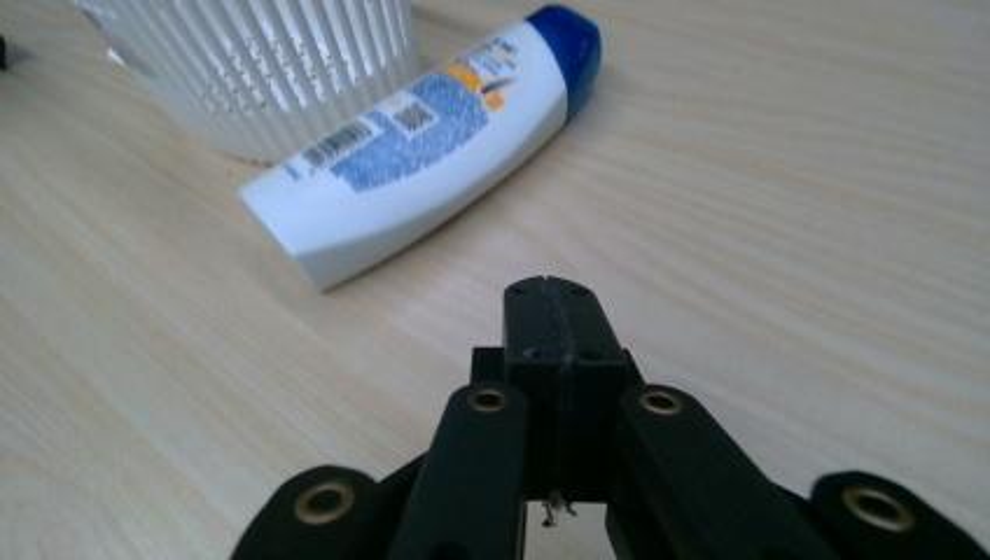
1. Could you tell me the width of the bottle (centimetres)? Leave out the unit.
5.3
2. Give the 3D distance separating the blue cap at column 573, row 38 and the bottle at column 356, row 197. Use centimetres. Leave out the unit.
12.1
